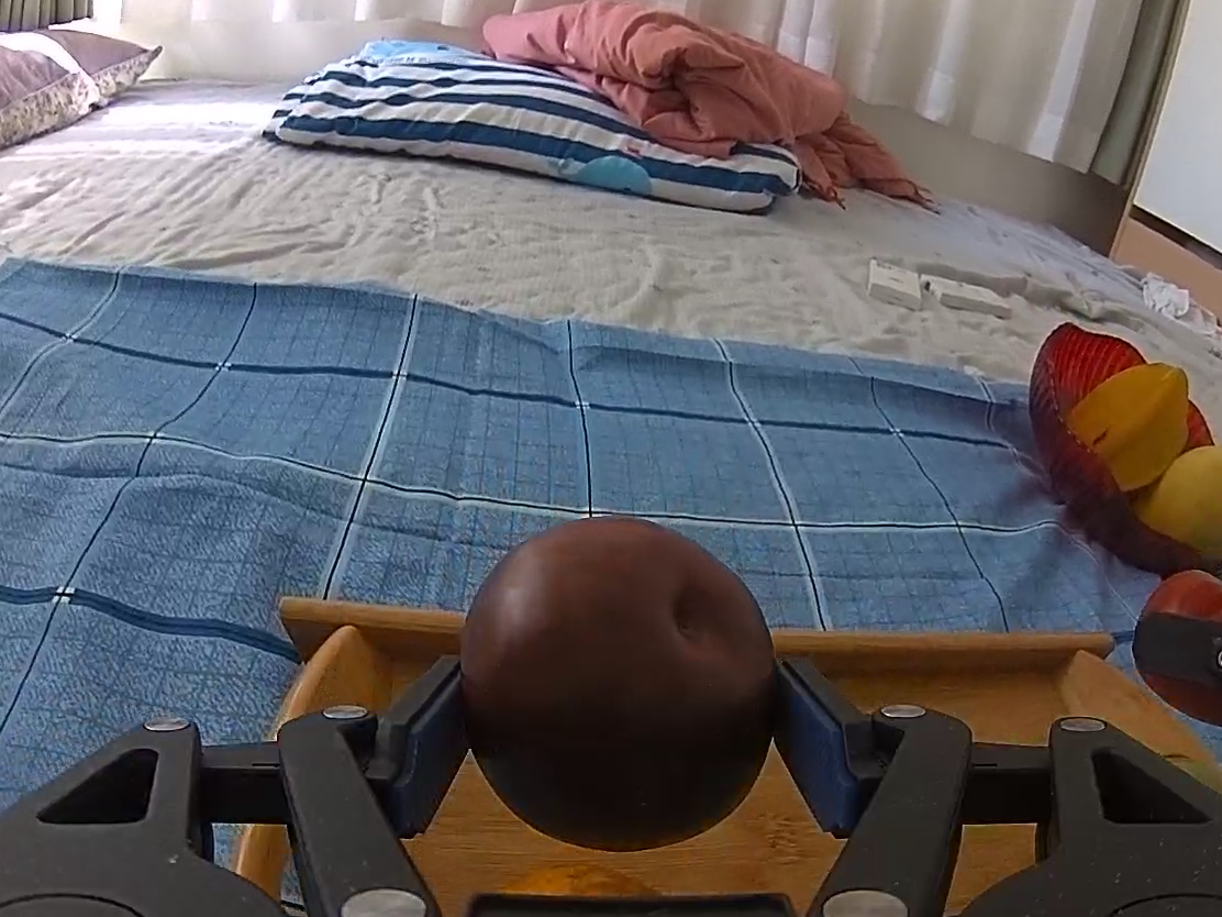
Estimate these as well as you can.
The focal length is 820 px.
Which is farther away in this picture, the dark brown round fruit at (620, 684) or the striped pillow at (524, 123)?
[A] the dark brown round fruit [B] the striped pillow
B
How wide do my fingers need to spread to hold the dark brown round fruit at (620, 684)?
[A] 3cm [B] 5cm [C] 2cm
B
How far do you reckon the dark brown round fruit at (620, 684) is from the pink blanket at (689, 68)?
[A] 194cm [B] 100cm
B
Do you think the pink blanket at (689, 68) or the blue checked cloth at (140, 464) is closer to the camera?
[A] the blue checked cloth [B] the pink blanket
A
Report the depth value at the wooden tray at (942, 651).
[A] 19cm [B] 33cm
B
